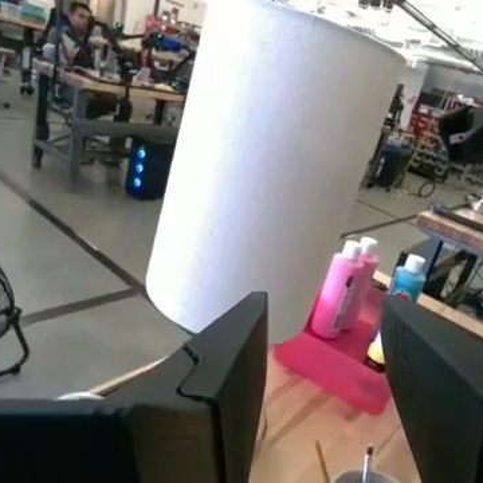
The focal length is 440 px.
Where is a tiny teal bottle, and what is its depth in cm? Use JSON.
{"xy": [409, 279], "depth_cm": 68.8}
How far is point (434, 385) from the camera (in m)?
0.075
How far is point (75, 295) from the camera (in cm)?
217.9
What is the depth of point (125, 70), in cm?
334.5
